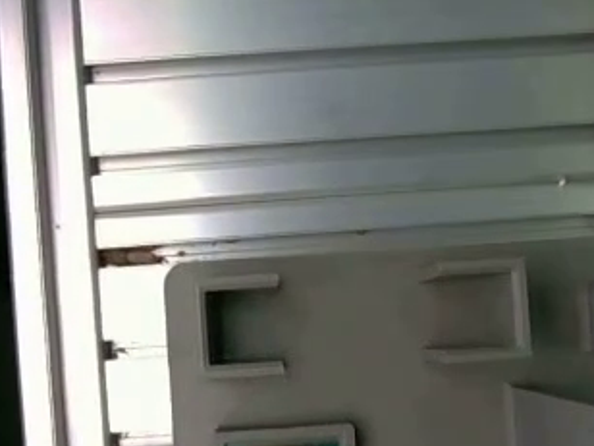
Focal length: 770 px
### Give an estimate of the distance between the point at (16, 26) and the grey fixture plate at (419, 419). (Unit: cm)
24

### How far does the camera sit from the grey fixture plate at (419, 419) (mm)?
319

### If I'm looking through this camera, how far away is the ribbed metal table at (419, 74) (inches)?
14

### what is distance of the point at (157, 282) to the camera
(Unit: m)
0.33

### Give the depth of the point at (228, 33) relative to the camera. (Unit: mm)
343

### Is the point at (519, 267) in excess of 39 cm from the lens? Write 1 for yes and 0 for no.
0

